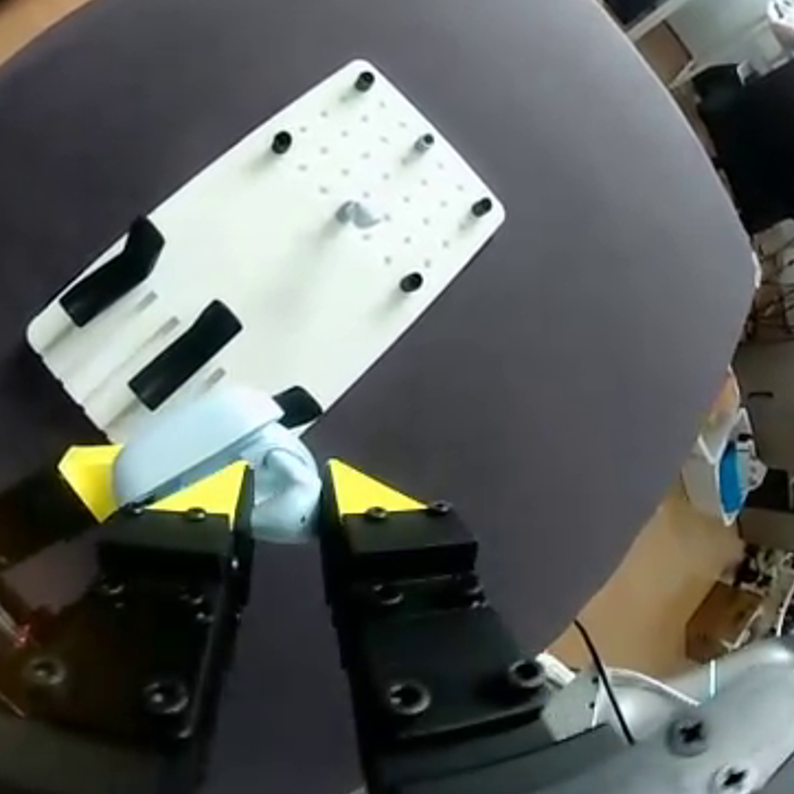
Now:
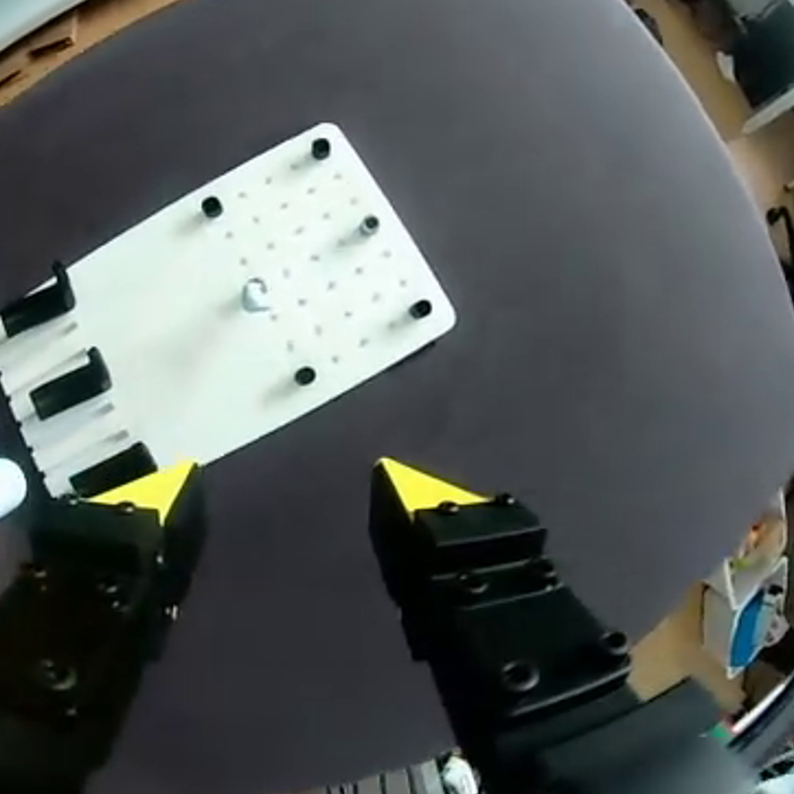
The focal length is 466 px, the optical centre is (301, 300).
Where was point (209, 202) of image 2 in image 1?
[280, 137]
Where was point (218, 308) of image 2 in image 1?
[310, 238]
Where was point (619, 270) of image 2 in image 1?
[600, 160]
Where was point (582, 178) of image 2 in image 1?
[556, 91]
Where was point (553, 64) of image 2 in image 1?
[510, 2]
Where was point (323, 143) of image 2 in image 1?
[367, 75]
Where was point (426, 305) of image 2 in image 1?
[487, 202]
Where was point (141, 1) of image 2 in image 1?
[22, 5]
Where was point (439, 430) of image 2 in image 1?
[517, 309]
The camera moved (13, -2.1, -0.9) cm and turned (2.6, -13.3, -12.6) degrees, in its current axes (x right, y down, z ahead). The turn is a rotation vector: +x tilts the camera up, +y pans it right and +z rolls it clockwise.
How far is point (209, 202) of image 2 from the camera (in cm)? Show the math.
Same point in image 1: (280, 137)
Lens distortion: too large to triangulate
Depth: about 28.6 cm
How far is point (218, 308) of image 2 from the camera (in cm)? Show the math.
Same point in image 1: (310, 238)
Lens distortion: small
Corrected for the turn = (310, 238) rotated by (-2.6, 13.3, 12.6) degrees = (431, 273)
Parallax in x = 431 - 218 = 213 px
Pixels from centre = 431 - 301 = 130 px
Depth = (focal length * move right - pixels from centre * move ahead) / parallax = (466 * 13 - 130 * (-0.9)) / 213 = (6058 - (-117)) / 213 = 6175 / 213 = 29.0 cm
